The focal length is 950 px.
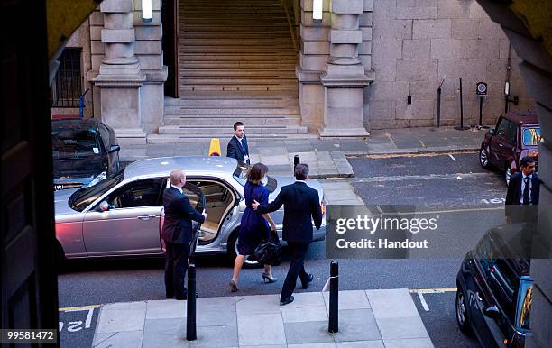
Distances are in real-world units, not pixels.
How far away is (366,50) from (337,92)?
4.71 ft

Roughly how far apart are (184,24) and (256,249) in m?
16.4

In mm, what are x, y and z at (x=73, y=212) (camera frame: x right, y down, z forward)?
(-2888, 547, 13602)

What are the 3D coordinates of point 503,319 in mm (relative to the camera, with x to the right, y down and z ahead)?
(2349, 1502, 9836)

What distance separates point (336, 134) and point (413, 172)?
3.44 metres

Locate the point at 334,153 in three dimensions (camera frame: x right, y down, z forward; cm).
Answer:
(133, -46, 2183)

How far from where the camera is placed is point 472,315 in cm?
1100

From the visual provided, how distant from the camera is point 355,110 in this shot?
23359mm

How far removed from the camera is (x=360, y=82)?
75.7ft

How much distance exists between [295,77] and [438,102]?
155 inches

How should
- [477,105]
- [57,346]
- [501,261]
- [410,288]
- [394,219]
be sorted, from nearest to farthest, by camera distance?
1. [57,346]
2. [501,261]
3. [410,288]
4. [394,219]
5. [477,105]

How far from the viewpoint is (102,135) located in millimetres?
18500

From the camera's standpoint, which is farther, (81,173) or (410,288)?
(81,173)

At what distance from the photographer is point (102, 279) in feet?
45.0

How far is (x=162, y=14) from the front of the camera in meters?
25.5

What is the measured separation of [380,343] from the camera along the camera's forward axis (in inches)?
435

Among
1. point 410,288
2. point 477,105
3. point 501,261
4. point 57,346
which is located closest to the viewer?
point 57,346

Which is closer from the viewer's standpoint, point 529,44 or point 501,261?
point 529,44

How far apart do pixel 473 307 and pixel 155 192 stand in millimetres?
5083

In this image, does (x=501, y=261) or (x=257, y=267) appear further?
(x=257, y=267)

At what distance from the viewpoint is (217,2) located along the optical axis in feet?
97.2

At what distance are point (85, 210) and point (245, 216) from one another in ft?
8.15

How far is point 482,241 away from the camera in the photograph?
1136cm
